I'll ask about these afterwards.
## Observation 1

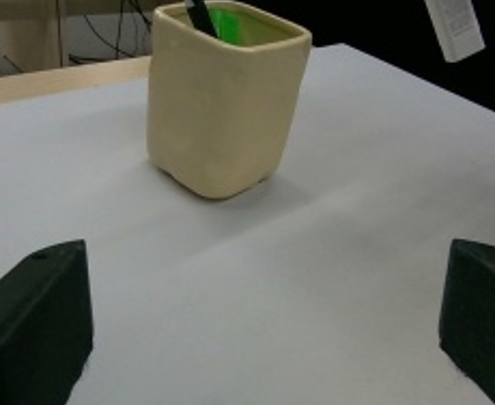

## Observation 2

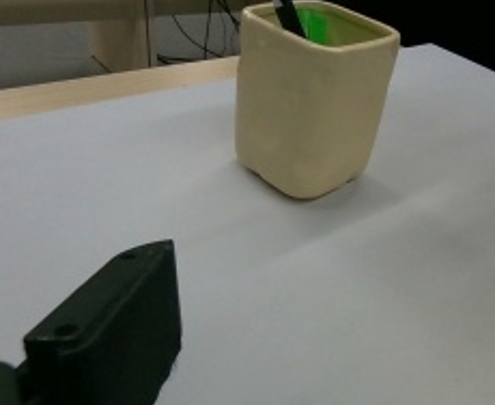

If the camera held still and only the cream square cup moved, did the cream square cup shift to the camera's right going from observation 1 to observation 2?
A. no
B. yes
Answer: B
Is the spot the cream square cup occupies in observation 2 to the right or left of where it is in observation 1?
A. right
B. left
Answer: A
